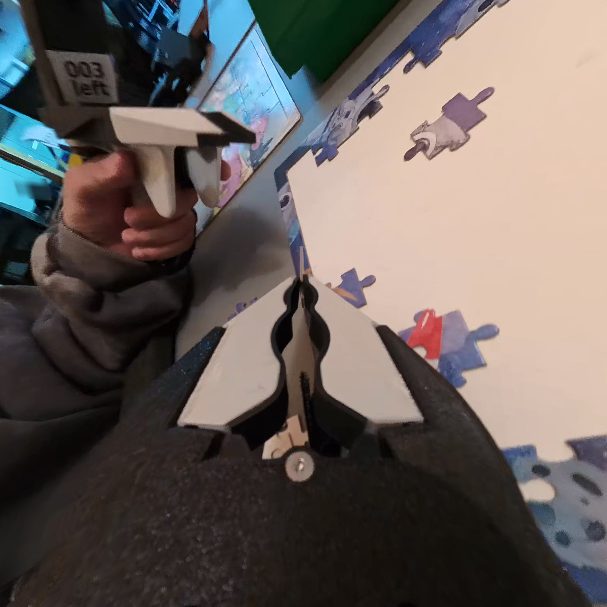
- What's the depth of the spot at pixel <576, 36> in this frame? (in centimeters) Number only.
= 12.0
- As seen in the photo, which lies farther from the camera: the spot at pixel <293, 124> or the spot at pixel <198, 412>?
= spot at pixel <293, 124>
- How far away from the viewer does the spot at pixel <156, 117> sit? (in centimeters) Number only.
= 13.0
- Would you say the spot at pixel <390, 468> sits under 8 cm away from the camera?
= yes
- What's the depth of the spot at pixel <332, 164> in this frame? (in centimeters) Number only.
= 20.8
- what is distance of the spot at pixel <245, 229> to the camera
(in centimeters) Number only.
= 26.8
